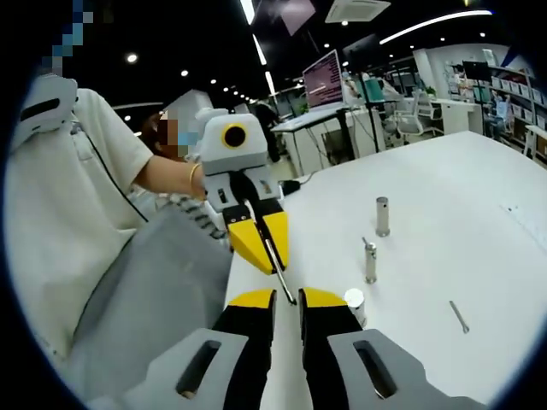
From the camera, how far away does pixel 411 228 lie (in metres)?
0.250

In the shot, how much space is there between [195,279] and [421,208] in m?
0.438

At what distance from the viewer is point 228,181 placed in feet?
0.615

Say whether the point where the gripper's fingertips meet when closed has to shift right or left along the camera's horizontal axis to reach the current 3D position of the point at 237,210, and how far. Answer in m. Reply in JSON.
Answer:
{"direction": "left", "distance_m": 0.044}

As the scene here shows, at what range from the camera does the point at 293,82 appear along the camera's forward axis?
4615mm

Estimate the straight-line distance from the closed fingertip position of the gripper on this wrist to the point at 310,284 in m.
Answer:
0.131

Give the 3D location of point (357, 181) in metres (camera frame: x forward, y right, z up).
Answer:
(0.448, 0.201, 0.073)

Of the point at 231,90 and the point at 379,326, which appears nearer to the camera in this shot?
the point at 379,326

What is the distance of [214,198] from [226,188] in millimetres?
20

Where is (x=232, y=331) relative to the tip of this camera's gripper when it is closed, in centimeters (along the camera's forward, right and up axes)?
(-6.6, -2.4, 1.2)

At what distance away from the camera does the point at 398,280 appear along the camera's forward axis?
7.44 inches

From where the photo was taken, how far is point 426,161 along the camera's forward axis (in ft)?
1.344

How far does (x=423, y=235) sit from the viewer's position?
22.6cm

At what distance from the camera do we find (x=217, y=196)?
169mm

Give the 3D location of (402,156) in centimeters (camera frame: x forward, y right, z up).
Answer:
(48.3, 39.5, 17.2)

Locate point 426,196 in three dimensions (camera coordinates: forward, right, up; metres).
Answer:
(0.294, 0.304, 0.026)

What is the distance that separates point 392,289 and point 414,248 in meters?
0.081

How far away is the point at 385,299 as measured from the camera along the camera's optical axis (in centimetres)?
17.6

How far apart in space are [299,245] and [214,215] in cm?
19.9

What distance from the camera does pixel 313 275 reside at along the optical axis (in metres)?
0.255

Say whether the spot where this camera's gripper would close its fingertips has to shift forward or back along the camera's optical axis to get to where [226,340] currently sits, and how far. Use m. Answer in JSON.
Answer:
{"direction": "back", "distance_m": 0.074}

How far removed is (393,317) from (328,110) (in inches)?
28.05

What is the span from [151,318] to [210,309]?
10.8 cm

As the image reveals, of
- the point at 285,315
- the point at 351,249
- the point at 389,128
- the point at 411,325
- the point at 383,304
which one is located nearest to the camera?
the point at 411,325

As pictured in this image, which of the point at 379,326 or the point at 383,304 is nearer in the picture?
the point at 379,326

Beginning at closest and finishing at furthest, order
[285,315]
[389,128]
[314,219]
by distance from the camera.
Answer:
[285,315], [314,219], [389,128]

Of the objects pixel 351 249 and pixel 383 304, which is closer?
pixel 383 304
